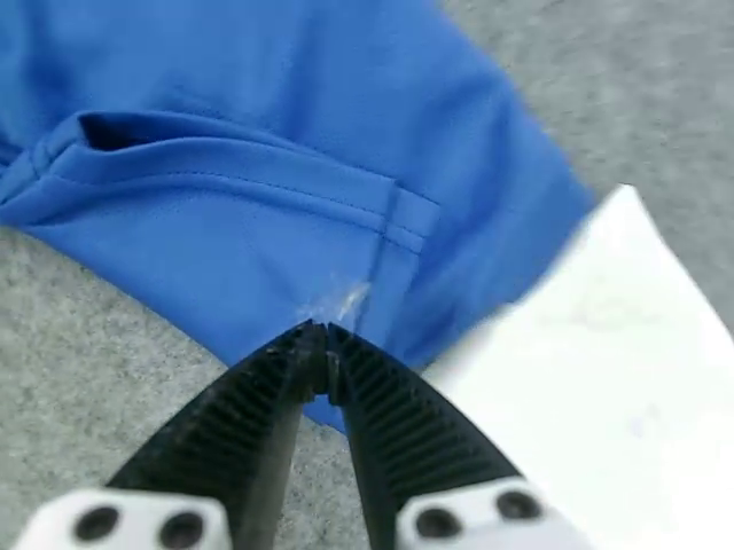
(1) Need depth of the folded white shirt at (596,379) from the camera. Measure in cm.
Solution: 21.1 cm
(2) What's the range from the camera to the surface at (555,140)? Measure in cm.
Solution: 19.8 cm
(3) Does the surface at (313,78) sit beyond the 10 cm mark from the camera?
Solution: yep
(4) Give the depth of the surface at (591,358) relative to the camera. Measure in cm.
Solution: 20.8 cm
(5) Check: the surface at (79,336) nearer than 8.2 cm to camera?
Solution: nope
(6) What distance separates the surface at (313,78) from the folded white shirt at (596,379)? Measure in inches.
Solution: 6.3 in
